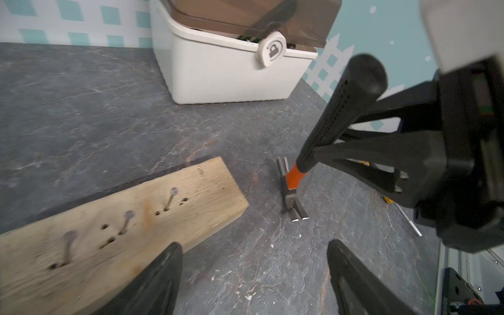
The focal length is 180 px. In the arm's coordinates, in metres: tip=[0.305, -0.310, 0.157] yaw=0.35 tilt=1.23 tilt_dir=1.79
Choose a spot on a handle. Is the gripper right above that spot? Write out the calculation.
Handle: pixel (361, 87)
Going straight down, the gripper lands at: (208, 289)
Offset right in the picture ≈ 0.039 m
Offset up in the picture ≈ 0.069 m
Picture right, in the arm's axes = (cos(yaw), sin(yaw)) = (cos(0.35), sin(0.35)) = (0.939, 0.343)
Picture up, in the arm's axes = (-sin(yaw), cos(yaw)) = (-0.343, 0.939)
Move = offset right × picture right + offset up × picture up = 0.039 × (0.939, 0.343) + 0.069 × (-0.343, 0.939) = (0.013, 0.078) m
Target = tip + move = (0.305, -0.310) + (0.013, 0.078) = (0.318, -0.232) m
Length of the move = √(0.013² + 0.078²) = 0.079 m
Lined up (within 0.02 m)? 0.079 ≥ 0.02, so no
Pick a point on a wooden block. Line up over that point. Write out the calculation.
Wooden block: pixel (71, 289)
Going straight down, the gripper lands at: (208, 289)
Offset right in the picture ≈ -0.111 m
Offset up in the picture ≈ -0.009 m
Picture right, in the arm's axes = (cos(yaw), sin(yaw)) = (cos(0.35), sin(0.35)) = (0.939, 0.343)
Picture up, in the arm's axes = (-sin(yaw), cos(yaw)) = (-0.343, 0.939)
Move = offset right × picture right + offset up × picture up = -0.111 × (0.939, 0.343) + (-0.009) × (-0.343, 0.939) = (-0.101, -0.047) m
Target = tip + move = (0.305, -0.310) + (-0.101, -0.047) = (0.204, -0.357) m
Length of the move = √((-0.101)² + (-0.047)²) = 0.111 m
Lined up to begin with (within 0.02 m)? 0.111 ≥ 0.02, so no
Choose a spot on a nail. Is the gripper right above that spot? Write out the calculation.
Nail: pixel (130, 213)
Going straight down, the gripper lands at: (208, 289)
Offset right in the picture ≈ -0.094 m
Offset up in the picture ≈ 0.049 m
Picture right, in the arm's axes = (cos(yaw), sin(yaw)) = (cos(0.35), sin(0.35)) = (0.939, 0.343)
Picture up, in the arm's axes = (-sin(yaw), cos(yaw)) = (-0.343, 0.939)
Move = offset right × picture right + offset up × picture up = -0.094 × (0.939, 0.343) + 0.049 × (-0.343, 0.939) = (-0.105, 0.014) m
Target = tip + move = (0.305, -0.310) + (-0.105, 0.014) = (0.200, -0.296) m
Length of the move = √((-0.105)² + 0.014²) = 0.106 m
Lined up (within 0.02 m)? 0.106 ≥ 0.02, so no
